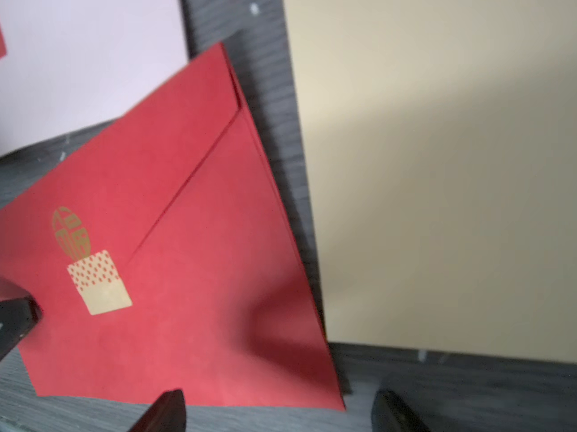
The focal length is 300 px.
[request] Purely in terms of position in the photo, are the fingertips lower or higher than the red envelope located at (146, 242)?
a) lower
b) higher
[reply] a
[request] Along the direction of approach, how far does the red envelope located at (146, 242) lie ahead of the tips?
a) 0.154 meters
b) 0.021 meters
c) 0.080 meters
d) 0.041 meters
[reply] d
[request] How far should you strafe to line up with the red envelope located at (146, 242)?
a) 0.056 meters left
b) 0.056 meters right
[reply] a
